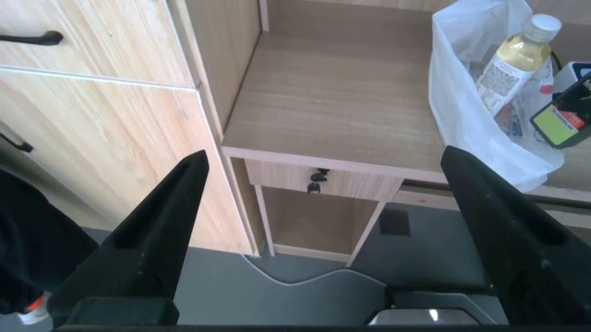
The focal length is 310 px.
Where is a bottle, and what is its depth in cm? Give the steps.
Pixel: (522, 54)
Edge pixels: (500, 45), (532, 73)
Span in the image = √((532 - 500)² + (73 - 45)²) = 43 px
True span ≈ 5.9 cm
Distance = focal length × true span / span in the image = 310 × 5.9 / 43 = 42.5 cm
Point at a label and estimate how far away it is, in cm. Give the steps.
Pixel: (503, 78)
Edge pixels: (484, 70), (514, 95)
Span in the image = √((514 - 484)² + (95 - 70)²) = 39 px
True span ≈ 5.7 cm
Distance = focal length × true span / span in the image = 310 × 5.7 / 39 = 45.3 cm
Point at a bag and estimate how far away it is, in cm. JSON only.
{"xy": [475, 24], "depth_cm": 55.2}
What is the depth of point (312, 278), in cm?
106.8
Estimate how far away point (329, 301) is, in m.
1.03
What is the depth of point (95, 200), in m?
0.81
